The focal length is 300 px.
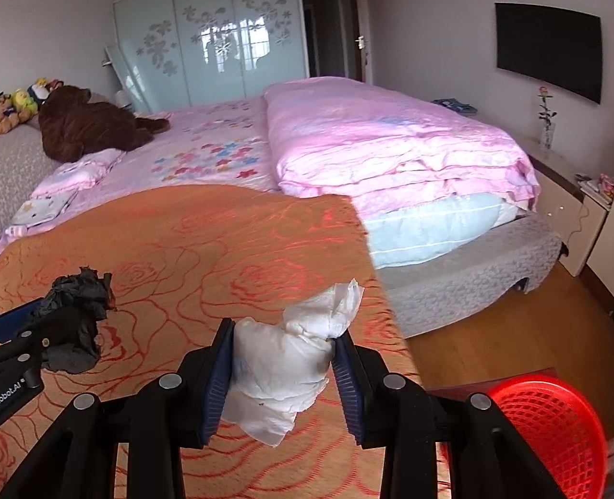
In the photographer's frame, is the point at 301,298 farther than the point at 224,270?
No

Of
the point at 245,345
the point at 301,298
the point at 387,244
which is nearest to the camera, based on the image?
the point at 245,345

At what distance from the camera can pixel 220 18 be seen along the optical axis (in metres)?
2.568

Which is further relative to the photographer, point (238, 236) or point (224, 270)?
point (238, 236)

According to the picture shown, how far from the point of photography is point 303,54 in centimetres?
300.0

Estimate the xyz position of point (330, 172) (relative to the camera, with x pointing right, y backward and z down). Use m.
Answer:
(0.054, -0.653, -0.174)

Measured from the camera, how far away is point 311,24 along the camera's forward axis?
3.013 m

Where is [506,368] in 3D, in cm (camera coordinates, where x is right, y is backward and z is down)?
(66.0, -74.7, 37.7)

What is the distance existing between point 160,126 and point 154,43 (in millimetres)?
2198

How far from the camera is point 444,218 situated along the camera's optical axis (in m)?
0.738

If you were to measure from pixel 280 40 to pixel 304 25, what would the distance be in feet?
1.147

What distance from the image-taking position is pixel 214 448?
148 millimetres

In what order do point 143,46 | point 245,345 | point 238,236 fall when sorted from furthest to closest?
point 143,46 > point 238,236 > point 245,345

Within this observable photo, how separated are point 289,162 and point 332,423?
0.575m

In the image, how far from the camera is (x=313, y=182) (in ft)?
2.141

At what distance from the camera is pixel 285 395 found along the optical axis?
9.7 centimetres

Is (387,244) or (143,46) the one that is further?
(143,46)

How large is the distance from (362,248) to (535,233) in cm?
89.9

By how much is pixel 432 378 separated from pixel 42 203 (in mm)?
1533

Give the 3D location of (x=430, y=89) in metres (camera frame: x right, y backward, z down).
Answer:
(1.292, -2.522, -1.626)

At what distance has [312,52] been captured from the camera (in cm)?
315.6

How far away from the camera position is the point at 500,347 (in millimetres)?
810

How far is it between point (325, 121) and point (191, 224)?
55.5 centimetres
